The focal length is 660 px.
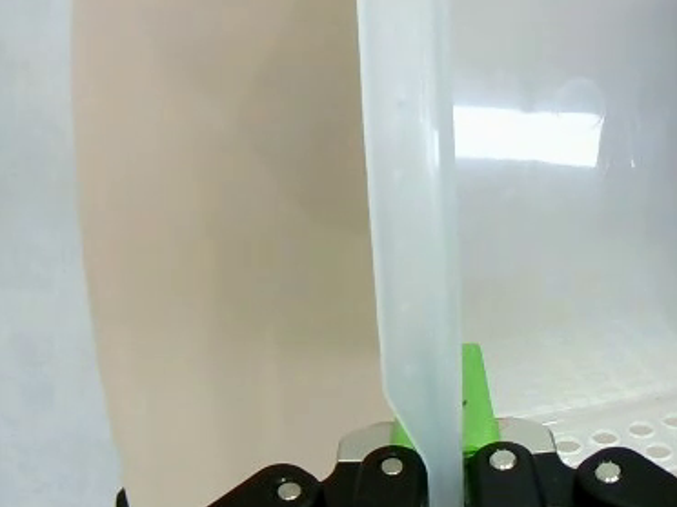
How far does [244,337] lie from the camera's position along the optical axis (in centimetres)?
24.8

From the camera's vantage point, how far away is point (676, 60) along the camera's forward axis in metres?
0.187

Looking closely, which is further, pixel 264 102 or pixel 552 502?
pixel 264 102

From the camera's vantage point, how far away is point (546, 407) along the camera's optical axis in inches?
9.03

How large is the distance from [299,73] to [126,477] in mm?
198

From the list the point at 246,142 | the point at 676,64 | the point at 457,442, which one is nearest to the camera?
the point at 457,442

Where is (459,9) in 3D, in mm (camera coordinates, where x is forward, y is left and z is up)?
(191, -36, 75)

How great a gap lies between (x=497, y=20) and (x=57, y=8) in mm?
865

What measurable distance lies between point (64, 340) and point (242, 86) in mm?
979

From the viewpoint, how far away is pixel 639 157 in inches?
7.77

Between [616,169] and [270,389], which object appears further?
[270,389]

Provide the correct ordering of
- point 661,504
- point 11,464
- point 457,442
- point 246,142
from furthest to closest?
point 11,464, point 246,142, point 457,442, point 661,504

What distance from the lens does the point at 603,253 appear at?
0.681 ft

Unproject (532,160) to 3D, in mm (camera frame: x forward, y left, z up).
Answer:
(201, -61, 29)

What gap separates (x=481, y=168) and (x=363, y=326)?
74 mm

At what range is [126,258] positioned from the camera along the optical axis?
0.243 meters

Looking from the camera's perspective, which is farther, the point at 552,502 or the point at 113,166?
the point at 113,166

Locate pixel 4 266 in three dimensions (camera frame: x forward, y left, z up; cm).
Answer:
(102.9, 57.1, -3.2)

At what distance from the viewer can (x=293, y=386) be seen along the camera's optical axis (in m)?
0.253

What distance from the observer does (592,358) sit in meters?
0.220

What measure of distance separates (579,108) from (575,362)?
0.295 ft

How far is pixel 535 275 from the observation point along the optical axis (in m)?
0.213

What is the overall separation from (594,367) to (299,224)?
116 mm
